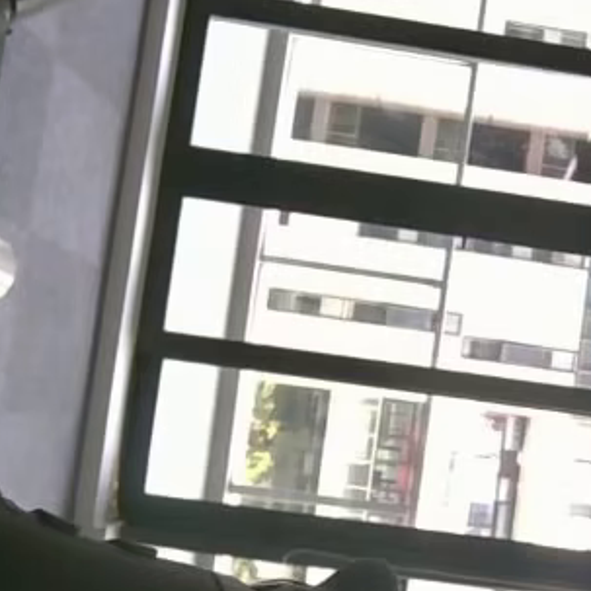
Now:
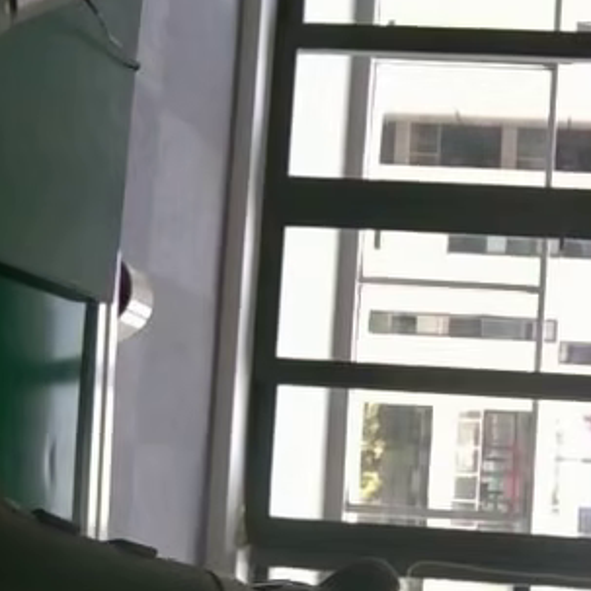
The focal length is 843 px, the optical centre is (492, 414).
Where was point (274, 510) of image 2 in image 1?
[150, 487]
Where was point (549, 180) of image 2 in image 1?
[460, 178]
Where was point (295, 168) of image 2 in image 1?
[198, 138]
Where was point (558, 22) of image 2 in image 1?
[482, 22]
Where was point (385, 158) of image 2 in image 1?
[298, 135]
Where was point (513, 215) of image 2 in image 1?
[422, 209]
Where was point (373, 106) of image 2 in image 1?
[288, 82]
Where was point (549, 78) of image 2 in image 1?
[468, 76]
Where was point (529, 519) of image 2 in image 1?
[419, 511]
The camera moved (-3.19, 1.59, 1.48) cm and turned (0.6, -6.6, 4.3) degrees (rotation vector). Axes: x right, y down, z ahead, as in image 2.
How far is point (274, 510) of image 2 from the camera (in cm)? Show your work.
In image 1: (150, 487)
Lens distortion: small
Corrected for the turn = (150, 487) rotated by (-0.6, 6.6, -4.3) degrees = (265, 514)
Parallax in x = 265 - 274 = -9 px, too small to triangulate
Depth ~ 267.8 cm
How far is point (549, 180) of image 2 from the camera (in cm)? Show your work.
In image 1: (460, 178)
Lens distortion: small
Corrected for the turn = (460, 178) rotated by (-0.6, 6.6, -4.3) degrees = (540, 187)
Parallax in x = 540 - 549 = -9 px, too small to triangulate
Depth ~ 264.3 cm
